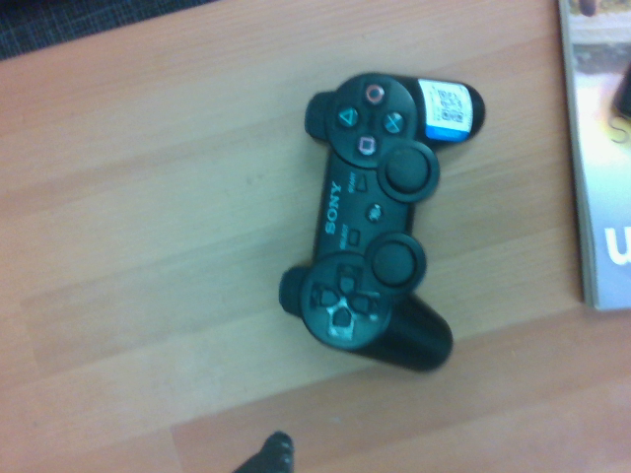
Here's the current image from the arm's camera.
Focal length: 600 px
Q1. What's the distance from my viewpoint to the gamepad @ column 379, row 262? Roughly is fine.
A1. about 29 cm

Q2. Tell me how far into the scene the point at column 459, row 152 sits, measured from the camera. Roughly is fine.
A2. about 33 cm

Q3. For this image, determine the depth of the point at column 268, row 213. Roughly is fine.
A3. about 33 cm

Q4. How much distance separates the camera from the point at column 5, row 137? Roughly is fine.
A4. about 33 cm

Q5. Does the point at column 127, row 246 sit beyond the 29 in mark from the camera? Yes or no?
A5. no

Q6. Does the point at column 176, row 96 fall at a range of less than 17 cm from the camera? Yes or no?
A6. no

